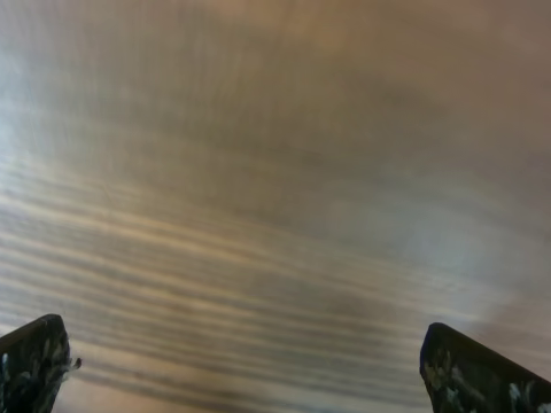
nearer to lens (the spot at pixel (67, 138) / the spot at pixel (466, 172)):
spot at pixel (67, 138)
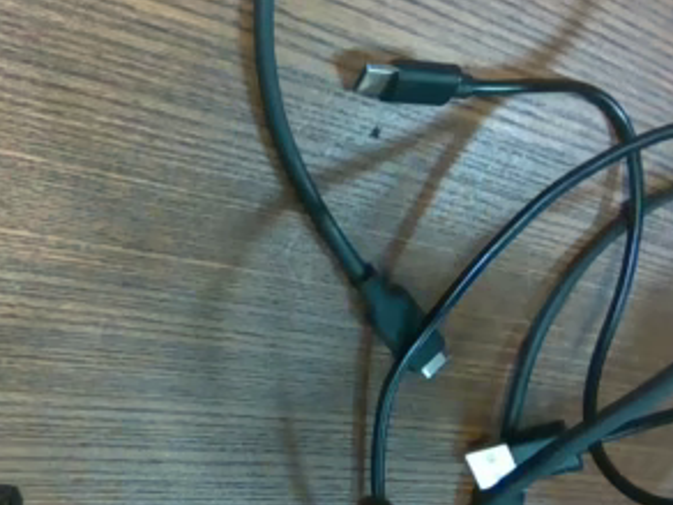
nearer to lens (the spot at pixel (70, 294) / the spot at pixel (298, 335)):
spot at pixel (70, 294)
